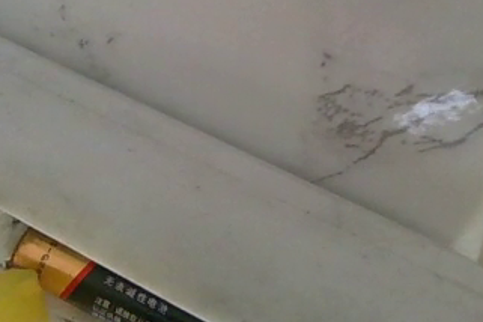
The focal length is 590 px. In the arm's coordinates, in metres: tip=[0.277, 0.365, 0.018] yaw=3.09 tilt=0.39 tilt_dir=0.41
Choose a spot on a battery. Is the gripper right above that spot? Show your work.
Battery: pixel (69, 276)
Where the gripper would land: (265, 302)
Offset right in the image ≈ -0.027 m
Offset up in the image ≈ 0.008 m
Image right, in the arm's axes = (cos(yaw), sin(yaw)) = (cos(3.09), sin(3.09)) = (-0.999, 0.052)
Image up, in the arm's axes = (-sin(yaw), cos(yaw)) = (-0.052, -0.999)
Move = offset right × image right + offset up × image up = -0.027 × (-0.999, 0.052) + 0.008 × (-0.052, -0.999) = (0.027, -0.009) m
Target = tip + move = (0.277, 0.365) + (0.027, -0.009) = (0.304, 0.356) m
Length of the move = √(0.027² + (-0.009)²) = 0.028 m
Lined up (within 0.02 m)? 0.028 ≥ 0.02, so no
